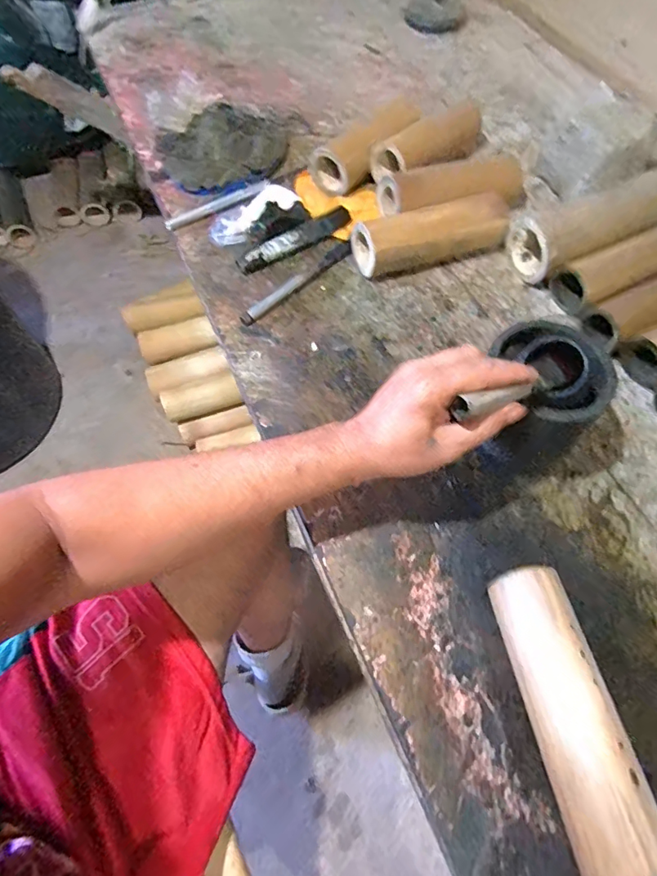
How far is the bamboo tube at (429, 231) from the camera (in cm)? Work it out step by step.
Edges: (352, 254), (509, 218)
Actual span parallel to the image plane ≈ 18.7 cm
Apparent span = √((509 − 352)² + (254 − 218)²) = 161 px
Focal length ≈ 490 px
Depth = focal length × actual span / apparent span = 490 × 18.7 / 161 = 56.9 cm
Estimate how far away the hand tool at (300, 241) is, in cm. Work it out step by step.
Edges: (237, 266), (350, 215)
Actual span parallel to the image plane ≈ 14.9 cm
Apparent span = √((350 − 237)² + (266 − 215)²) = 124 px
Depth = focal length × actual span / apparent span = 490 × 14.9 / 124 = 58.9 cm
